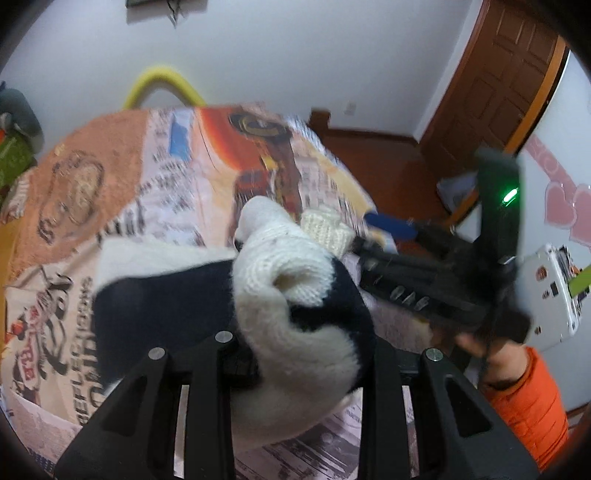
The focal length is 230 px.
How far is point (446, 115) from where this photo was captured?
1423 mm

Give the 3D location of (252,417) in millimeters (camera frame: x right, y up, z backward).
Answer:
(-17, -71, -68)

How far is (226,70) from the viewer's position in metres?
0.930

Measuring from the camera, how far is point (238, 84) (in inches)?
40.61

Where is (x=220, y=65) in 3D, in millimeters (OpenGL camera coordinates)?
(-401, 913, -891)

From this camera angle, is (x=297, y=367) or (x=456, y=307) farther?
(x=456, y=307)

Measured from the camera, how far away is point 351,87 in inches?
50.19

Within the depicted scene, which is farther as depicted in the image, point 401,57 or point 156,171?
point 401,57

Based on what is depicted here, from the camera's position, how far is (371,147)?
1606 mm

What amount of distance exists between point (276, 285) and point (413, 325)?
23.4cm

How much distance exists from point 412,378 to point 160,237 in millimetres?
296

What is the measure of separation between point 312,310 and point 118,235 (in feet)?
1.008

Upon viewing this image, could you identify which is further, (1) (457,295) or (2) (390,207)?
(2) (390,207)

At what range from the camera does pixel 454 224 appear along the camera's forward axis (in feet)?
3.665

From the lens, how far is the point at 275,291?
70mm

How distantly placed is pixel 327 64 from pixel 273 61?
1.139 ft

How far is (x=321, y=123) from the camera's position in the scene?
0.743 metres

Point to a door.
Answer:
(491,92)
